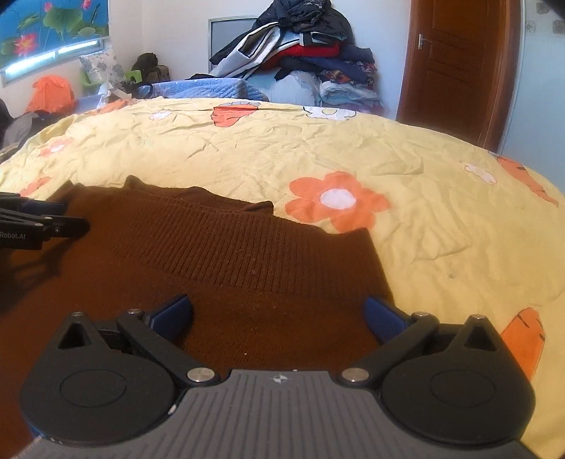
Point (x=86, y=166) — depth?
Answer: 302 millimetres.
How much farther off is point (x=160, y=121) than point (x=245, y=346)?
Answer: 318 millimetres.
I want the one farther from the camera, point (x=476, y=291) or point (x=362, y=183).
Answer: Point (x=362, y=183).
